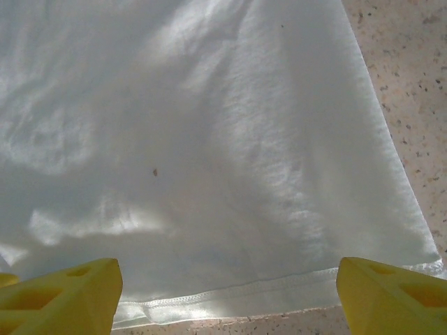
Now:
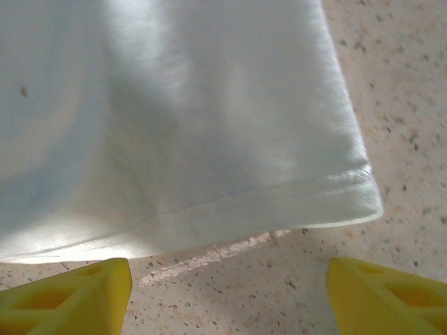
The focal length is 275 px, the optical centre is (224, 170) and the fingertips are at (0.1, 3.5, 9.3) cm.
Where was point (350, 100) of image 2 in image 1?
[418, 208]
